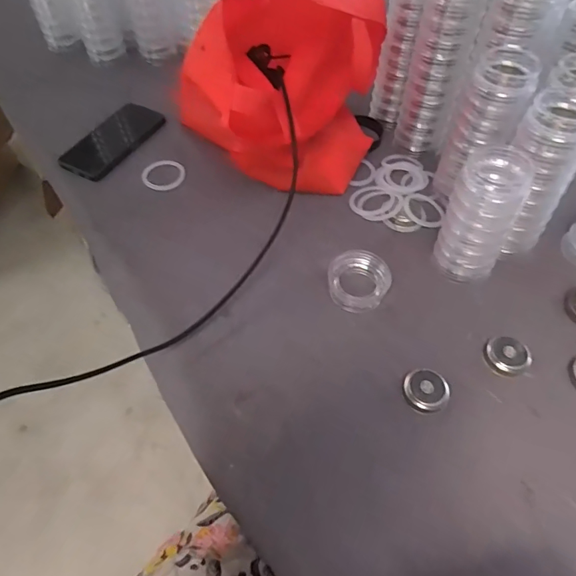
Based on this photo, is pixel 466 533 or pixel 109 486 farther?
pixel 109 486

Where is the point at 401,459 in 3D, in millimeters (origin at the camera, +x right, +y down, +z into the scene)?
(105, 159, 420)

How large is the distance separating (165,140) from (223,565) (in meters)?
0.570

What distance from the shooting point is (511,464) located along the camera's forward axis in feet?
1.374

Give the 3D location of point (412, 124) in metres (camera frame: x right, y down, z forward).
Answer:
(0.178, -0.234, 0.635)

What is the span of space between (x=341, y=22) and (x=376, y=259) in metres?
0.266

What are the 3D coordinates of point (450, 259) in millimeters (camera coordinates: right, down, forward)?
(189, -33, 524)

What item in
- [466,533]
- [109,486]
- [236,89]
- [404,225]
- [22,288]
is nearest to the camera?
[466,533]

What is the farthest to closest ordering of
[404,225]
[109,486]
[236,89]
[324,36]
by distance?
1. [109,486]
2. [404,225]
3. [324,36]
4. [236,89]

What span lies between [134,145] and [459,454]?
601 mm

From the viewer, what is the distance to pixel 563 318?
0.497m

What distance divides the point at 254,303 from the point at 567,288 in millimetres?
359

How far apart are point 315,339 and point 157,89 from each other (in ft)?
2.082

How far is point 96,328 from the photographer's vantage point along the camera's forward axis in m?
1.343

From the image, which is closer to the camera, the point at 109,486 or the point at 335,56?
the point at 335,56

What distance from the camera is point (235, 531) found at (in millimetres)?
492

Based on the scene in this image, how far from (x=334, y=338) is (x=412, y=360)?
0.278 ft

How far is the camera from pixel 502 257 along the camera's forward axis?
0.544m

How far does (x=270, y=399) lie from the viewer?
0.446m

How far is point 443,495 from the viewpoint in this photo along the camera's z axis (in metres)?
0.401

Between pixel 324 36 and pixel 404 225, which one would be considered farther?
pixel 404 225

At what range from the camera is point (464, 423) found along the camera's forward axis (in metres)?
0.439

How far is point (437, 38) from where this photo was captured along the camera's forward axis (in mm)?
537
